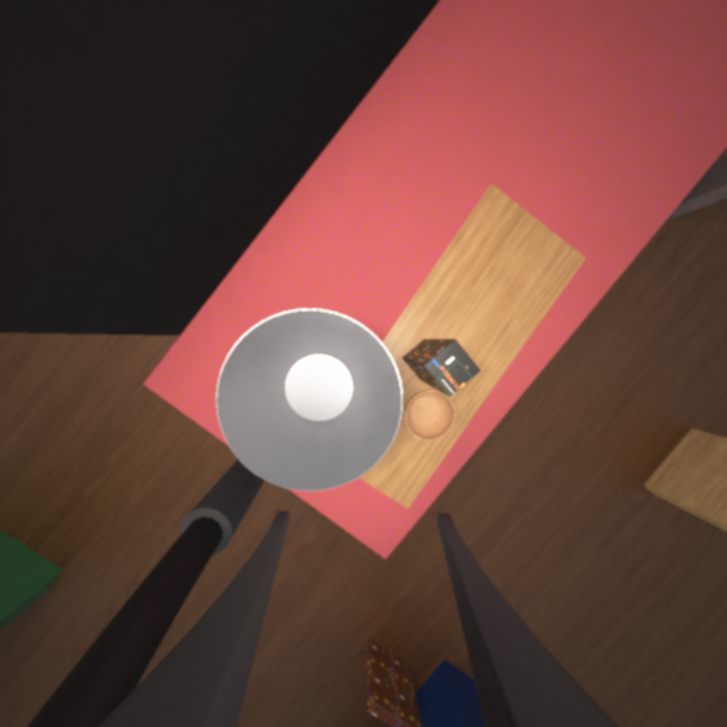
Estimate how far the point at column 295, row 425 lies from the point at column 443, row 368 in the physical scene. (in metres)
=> ~0.272 metres
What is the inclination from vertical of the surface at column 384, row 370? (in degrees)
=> ~27 deg
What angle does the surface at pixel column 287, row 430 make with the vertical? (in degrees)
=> ~33 deg
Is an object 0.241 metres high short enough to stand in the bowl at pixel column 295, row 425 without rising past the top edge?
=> Nope
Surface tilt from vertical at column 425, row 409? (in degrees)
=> ~90 deg
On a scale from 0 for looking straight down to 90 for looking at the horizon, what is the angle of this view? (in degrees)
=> ~6 deg
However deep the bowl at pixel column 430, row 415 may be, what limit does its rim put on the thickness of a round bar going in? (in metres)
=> ~0.084 metres
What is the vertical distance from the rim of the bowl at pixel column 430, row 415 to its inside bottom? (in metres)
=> ~0.031 metres
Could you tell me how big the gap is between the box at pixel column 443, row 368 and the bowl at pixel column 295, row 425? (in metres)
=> ~0.030 metres
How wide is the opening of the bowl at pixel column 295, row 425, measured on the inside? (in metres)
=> ~0.253 metres
